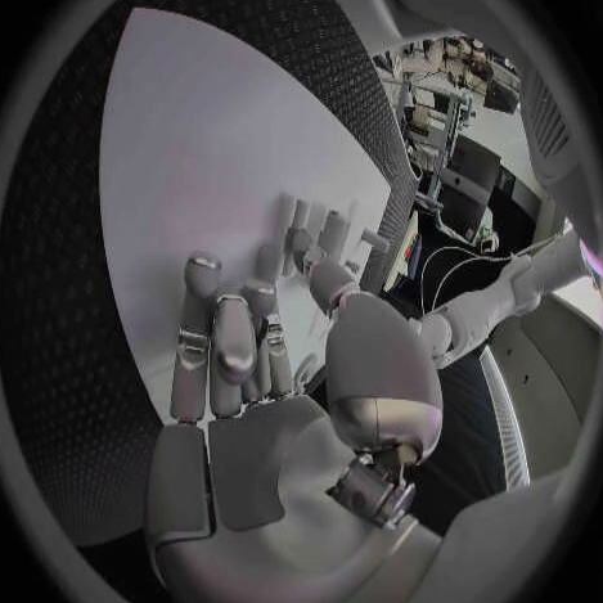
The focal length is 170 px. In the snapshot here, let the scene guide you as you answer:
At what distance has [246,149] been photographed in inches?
3.22

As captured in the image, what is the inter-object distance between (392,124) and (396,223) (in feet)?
0.901

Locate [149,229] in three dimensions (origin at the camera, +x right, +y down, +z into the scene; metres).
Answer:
(-0.075, -0.029, 0.062)

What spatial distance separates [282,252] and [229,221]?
0.052 meters

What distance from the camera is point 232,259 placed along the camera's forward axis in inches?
4.34

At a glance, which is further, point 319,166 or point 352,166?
point 352,166

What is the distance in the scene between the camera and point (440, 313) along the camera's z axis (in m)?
0.327

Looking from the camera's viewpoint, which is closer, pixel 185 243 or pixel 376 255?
pixel 185 243

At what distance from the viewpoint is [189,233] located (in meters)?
0.080

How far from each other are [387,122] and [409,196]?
0.351 m

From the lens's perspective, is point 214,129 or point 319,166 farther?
point 319,166

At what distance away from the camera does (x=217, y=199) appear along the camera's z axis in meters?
0.084

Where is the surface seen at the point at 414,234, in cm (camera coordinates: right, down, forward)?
(104.8, -48.6, 134.6)

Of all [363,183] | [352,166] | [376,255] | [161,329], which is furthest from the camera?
[376,255]

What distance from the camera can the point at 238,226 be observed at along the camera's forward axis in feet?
0.338

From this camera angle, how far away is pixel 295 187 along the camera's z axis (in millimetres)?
122

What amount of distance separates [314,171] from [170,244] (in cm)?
11.7

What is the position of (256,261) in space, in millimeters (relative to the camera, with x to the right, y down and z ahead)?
(-34, -24, 127)

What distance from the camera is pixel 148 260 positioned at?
0.067 m

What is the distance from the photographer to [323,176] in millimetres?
139

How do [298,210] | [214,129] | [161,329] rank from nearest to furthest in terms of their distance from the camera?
[214,129] < [161,329] < [298,210]

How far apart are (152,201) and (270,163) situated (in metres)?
0.074

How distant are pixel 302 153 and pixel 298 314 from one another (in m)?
0.144
